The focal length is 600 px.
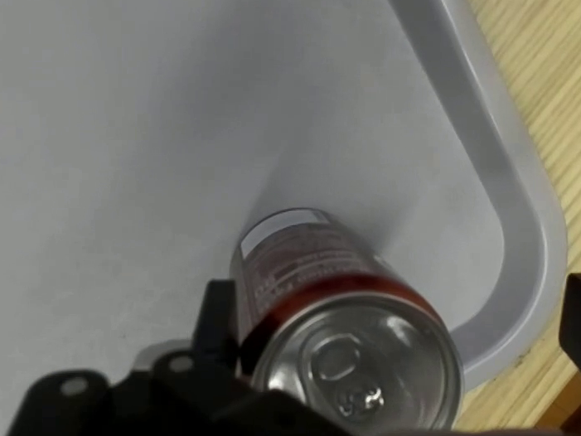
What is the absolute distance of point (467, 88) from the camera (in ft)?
0.76

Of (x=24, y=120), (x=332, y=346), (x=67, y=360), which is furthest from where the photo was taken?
(x=67, y=360)

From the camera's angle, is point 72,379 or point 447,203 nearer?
point 72,379

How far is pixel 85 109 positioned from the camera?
22.5 centimetres

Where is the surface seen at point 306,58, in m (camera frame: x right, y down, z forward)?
(0.006, -0.061, 0.232)

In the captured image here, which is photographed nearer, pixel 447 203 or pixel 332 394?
pixel 332 394

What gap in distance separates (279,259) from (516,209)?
0.379 feet

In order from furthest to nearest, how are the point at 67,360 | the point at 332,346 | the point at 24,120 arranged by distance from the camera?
the point at 67,360
the point at 24,120
the point at 332,346

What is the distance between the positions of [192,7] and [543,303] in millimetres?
183

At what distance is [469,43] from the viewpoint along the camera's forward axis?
0.23 meters

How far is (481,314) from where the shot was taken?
0.860ft

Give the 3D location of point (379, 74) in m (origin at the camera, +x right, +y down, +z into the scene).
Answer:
(0.034, -0.056, 0.237)

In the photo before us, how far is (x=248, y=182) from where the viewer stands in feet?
0.78

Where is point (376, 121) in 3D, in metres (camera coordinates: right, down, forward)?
(0.034, -0.038, 0.241)

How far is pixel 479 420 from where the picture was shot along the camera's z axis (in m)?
0.28

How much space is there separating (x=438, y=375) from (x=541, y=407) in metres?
0.16

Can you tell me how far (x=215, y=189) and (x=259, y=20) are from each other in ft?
0.21

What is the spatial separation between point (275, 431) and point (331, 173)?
0.16 metres

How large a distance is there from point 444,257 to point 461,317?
0.03m

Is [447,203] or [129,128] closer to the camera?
[129,128]

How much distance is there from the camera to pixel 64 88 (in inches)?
8.76

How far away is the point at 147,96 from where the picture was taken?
0.744 ft

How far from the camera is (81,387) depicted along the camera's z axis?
105 mm
